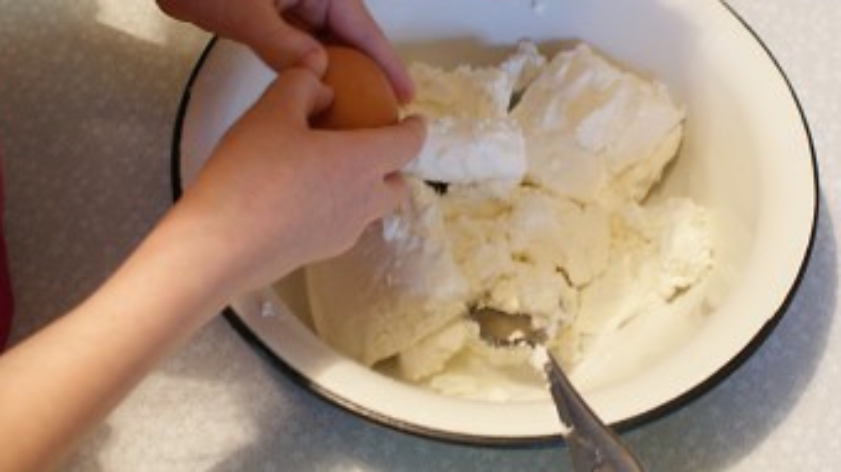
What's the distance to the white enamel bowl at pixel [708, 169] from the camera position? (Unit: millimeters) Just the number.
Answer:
806
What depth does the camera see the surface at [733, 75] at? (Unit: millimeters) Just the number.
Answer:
790
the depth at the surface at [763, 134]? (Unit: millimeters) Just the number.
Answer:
766
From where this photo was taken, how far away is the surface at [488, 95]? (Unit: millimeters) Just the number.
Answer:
824
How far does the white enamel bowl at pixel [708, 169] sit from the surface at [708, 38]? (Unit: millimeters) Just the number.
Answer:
66
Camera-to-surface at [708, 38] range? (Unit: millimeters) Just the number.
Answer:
803
